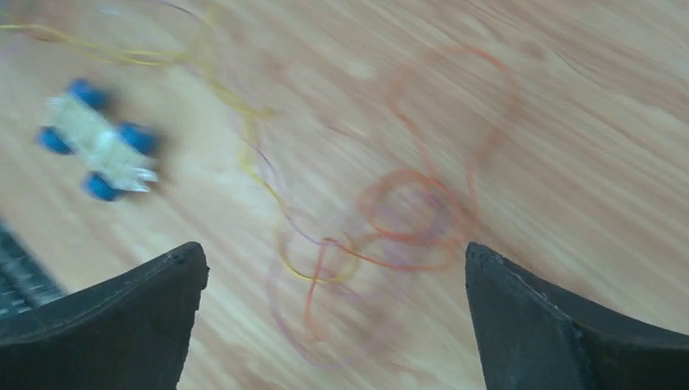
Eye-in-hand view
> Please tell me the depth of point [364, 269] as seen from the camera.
In camera coordinates, point [364, 269] has a depth of 29.7 centimeters.
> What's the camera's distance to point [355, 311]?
The z-distance from the camera to point [355, 311] is 29.6 centimeters.
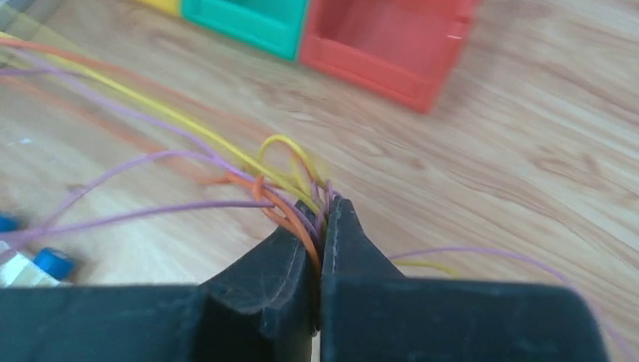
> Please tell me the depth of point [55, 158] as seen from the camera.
In camera coordinates, point [55, 158] has a depth of 39.2 centimeters.
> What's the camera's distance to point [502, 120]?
The z-distance from the camera to point [502, 120] is 36.3 centimeters.
